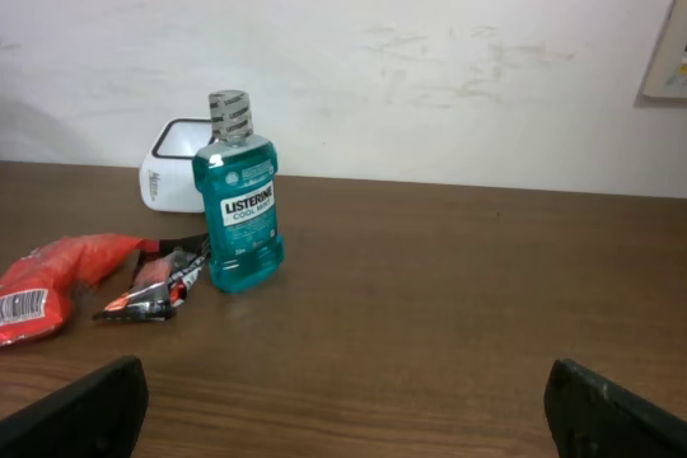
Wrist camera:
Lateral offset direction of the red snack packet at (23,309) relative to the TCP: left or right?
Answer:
left
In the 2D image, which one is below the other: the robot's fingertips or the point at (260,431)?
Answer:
the point at (260,431)
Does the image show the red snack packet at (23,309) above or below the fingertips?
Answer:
above
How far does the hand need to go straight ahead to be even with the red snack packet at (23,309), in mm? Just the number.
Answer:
168
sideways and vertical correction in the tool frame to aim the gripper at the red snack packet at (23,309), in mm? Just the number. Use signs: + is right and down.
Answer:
[-230, 104]
